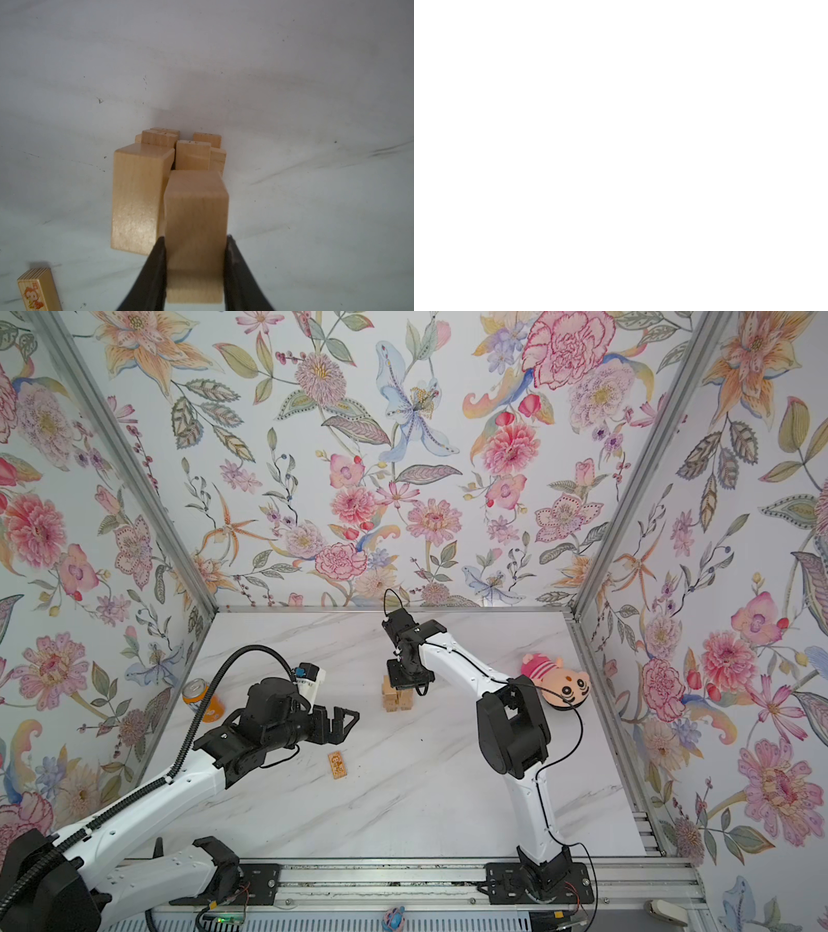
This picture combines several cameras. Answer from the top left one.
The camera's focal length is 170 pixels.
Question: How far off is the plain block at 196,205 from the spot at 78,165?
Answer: That's roughly 161 millimeters.

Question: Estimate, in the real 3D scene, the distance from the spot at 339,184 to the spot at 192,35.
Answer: Approximately 181 millimeters.

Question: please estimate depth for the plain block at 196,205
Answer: It's about 79 millimeters away.

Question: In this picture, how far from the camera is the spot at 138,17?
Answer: It's 143 millimeters away.

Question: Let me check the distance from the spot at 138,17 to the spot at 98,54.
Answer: Estimated: 49 millimeters.

